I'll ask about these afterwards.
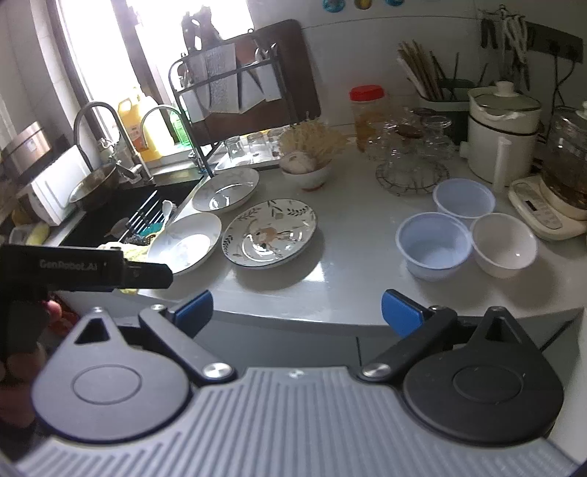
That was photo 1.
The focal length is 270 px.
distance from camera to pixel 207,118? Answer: The camera sees pixel 207,118 at a depth of 0.720 meters.
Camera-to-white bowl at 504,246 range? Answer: The white bowl at 504,246 is at a depth of 0.351 meters.
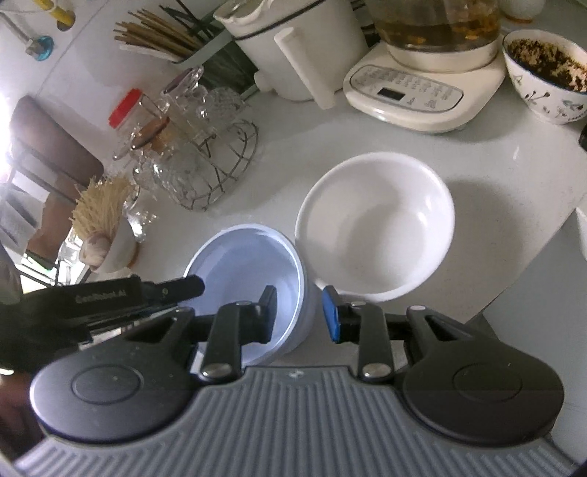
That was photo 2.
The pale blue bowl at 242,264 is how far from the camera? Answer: Along the camera's viewing axis, the pale blue bowl at 242,264 is 0.198 meters out.
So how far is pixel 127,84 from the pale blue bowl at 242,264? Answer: The Euclidean distance from pixel 127,84 to the pale blue bowl at 242,264 measures 0.494 meters.
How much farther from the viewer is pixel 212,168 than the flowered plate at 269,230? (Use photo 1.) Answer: The difference in camera distance, pixel 212,168 minus the flowered plate at 269,230, is 0.311 meters.
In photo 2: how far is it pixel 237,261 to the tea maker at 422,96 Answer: The tea maker at 422,96 lies at a distance from pixel 237,261 of about 0.230 meters.
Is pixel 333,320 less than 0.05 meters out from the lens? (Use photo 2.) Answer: no
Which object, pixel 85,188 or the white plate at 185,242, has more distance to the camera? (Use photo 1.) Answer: Checking pixel 85,188 against the white plate at 185,242, the farther from the camera turns out to be pixel 85,188.
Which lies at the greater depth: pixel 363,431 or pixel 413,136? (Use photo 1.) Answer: In terms of distance to the camera, between pixel 363,431 and pixel 413,136 the larger belongs to pixel 413,136.
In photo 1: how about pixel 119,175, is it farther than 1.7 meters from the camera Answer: no
